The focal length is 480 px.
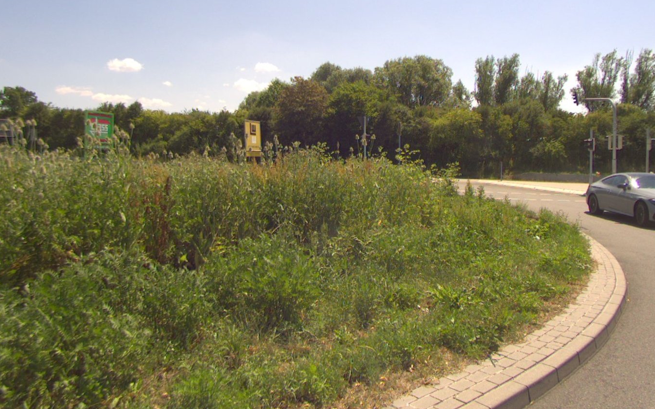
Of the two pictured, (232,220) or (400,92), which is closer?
(232,220)

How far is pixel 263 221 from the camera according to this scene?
6854mm

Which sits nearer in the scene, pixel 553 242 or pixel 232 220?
pixel 232 220

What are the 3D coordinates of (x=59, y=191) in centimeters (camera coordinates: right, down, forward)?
(-258, -12, 457)

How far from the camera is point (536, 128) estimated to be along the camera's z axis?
50330mm

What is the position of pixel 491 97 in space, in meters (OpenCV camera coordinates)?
(20.73, -13.04, 60.65)

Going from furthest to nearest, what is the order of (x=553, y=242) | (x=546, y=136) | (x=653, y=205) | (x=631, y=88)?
(x=631, y=88)
(x=546, y=136)
(x=653, y=205)
(x=553, y=242)

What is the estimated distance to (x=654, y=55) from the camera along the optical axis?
54.8m

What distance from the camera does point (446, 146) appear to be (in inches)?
2036

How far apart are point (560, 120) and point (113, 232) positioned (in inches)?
2118

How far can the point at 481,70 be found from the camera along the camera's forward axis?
6011 centimetres

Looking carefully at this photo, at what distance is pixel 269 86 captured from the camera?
72.4 metres

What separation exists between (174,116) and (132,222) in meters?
61.2

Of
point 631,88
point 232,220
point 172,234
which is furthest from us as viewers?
point 631,88

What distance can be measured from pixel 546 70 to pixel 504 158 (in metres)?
15.6

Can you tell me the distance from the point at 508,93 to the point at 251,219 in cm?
6148

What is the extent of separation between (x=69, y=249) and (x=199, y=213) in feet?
5.14

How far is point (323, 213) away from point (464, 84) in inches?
2441

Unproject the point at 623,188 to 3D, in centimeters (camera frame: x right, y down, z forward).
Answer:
(903, -50, 1487)

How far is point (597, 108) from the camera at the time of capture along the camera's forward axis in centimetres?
5940

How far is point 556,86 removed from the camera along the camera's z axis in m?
59.4

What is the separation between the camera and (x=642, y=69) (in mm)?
55317

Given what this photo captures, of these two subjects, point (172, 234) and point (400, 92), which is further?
point (400, 92)
